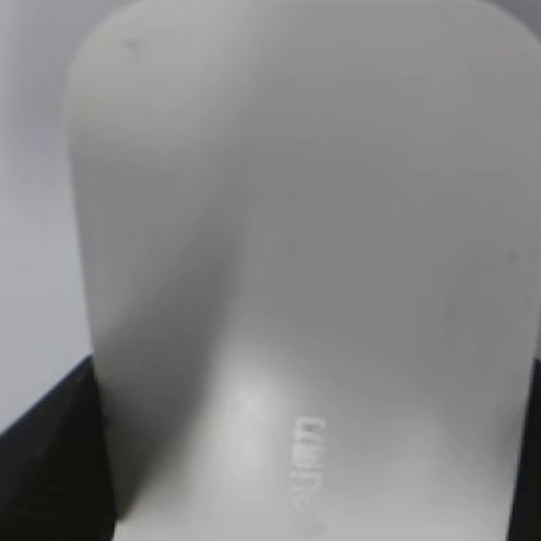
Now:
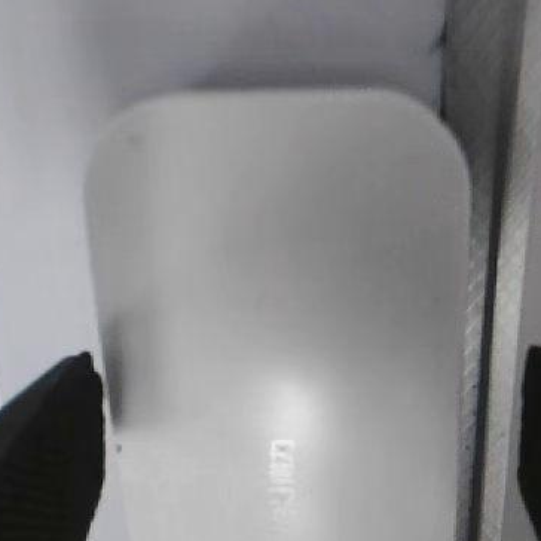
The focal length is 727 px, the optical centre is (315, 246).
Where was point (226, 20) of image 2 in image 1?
out of view
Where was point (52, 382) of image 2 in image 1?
on the gripper
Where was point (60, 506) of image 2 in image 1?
on the gripper
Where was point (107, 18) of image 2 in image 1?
out of view
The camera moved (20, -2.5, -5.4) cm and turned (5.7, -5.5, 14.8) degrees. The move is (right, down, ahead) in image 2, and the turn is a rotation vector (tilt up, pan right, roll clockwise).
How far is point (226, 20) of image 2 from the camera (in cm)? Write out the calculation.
In image 1: out of view, so can't triangulate
Depth by eye ~ 14.0 cm
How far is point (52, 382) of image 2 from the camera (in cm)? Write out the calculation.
In image 1: it moves with the camera, so can't triangulate
Depth by eye ~ 10.4 cm
